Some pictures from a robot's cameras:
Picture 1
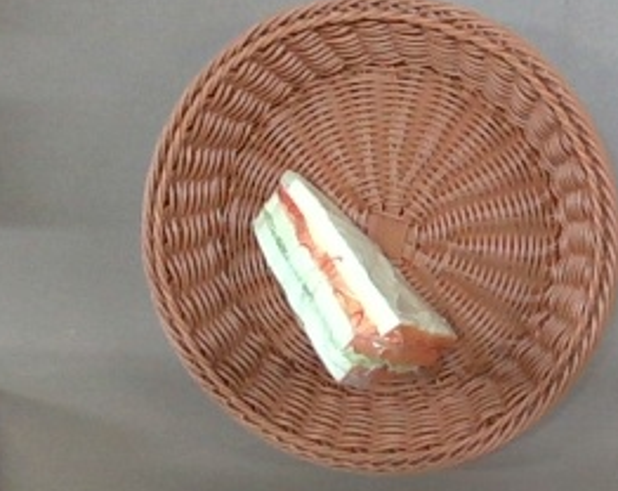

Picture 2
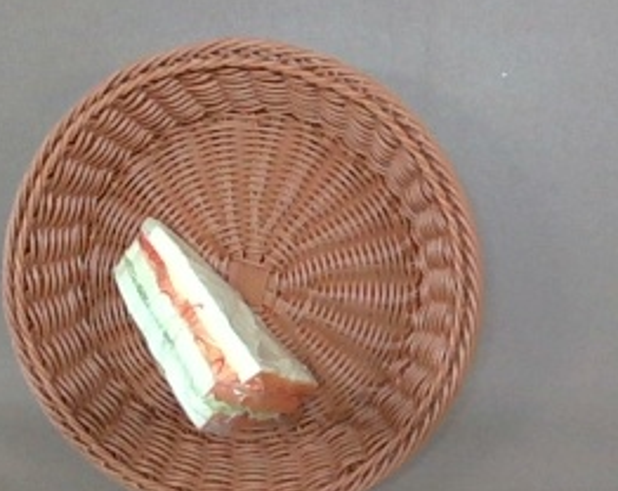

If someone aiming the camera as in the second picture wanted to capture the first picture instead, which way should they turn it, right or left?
left

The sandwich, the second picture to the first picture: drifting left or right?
right

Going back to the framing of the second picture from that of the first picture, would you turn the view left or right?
right

